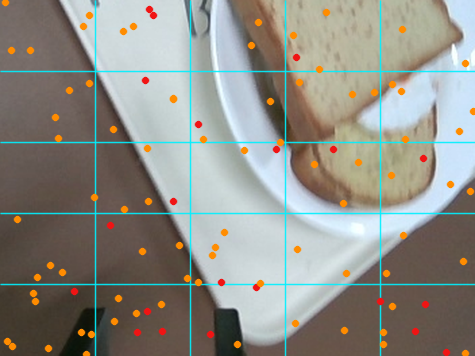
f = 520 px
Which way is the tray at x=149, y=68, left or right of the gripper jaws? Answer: left
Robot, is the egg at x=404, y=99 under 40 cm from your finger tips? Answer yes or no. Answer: yes
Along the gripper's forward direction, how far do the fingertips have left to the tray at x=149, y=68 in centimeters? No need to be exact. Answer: 13
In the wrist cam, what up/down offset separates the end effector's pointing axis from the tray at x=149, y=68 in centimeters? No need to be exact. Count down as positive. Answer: -9
